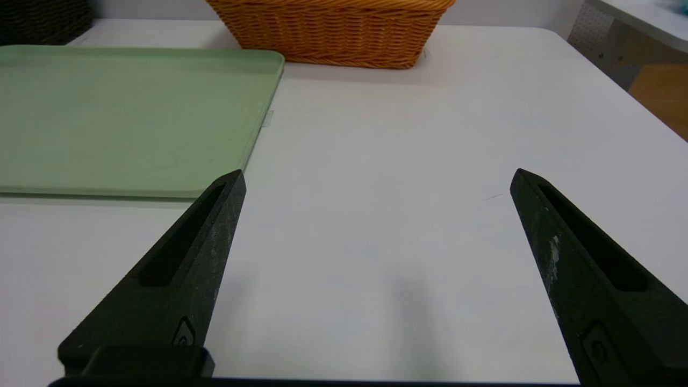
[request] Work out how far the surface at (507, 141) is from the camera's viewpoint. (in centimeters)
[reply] 32.0 centimeters from the camera.
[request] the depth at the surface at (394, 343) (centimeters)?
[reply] The camera is 18.1 centimeters from the surface at (394, 343).
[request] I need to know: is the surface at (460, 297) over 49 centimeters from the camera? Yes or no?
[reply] No.
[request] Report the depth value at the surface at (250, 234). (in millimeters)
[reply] The depth is 235 millimeters.
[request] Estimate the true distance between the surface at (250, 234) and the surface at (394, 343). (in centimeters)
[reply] I get 11.6 centimeters.
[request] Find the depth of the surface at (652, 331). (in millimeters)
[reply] Roughly 62 millimeters.
